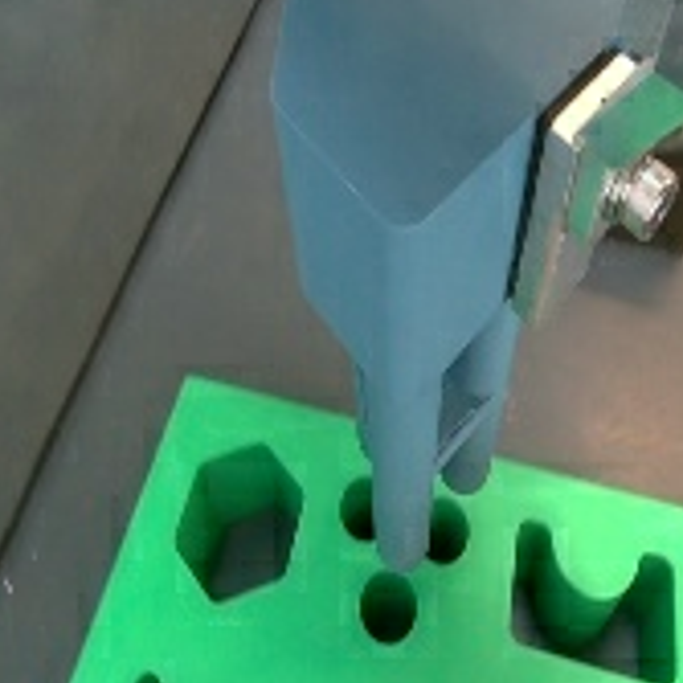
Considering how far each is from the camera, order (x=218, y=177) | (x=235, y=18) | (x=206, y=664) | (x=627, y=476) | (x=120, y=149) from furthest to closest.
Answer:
(x=235, y=18) > (x=218, y=177) > (x=120, y=149) > (x=627, y=476) > (x=206, y=664)

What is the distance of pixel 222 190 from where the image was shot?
42.4 cm

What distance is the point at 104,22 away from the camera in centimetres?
40.6

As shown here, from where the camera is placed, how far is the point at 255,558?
1.014 feet

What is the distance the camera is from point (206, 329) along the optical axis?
375 mm

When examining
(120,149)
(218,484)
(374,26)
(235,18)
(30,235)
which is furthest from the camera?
(235,18)

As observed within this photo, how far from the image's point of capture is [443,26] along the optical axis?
0.453ft

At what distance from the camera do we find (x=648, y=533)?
251mm

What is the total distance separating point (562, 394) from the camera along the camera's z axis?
1.109 ft

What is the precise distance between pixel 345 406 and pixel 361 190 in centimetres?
22.7

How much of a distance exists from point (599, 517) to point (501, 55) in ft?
0.571

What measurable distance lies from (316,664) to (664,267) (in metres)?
0.269

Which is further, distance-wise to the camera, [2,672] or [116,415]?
[116,415]

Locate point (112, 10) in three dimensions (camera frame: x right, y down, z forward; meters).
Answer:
(-0.145, -0.159, 0.411)

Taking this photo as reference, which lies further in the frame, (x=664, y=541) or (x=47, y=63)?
(x=47, y=63)

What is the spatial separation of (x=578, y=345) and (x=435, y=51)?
248mm

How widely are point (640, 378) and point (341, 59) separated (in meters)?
0.267

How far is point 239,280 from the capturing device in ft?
1.275

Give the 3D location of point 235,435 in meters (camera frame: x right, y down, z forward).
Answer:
(-0.046, 0.031, 0.286)

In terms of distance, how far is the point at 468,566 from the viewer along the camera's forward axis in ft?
0.828

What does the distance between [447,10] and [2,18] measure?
12.51 inches

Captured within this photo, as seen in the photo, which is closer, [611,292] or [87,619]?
[87,619]

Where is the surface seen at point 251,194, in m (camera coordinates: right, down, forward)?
(-0.058, -0.072, 0.420)
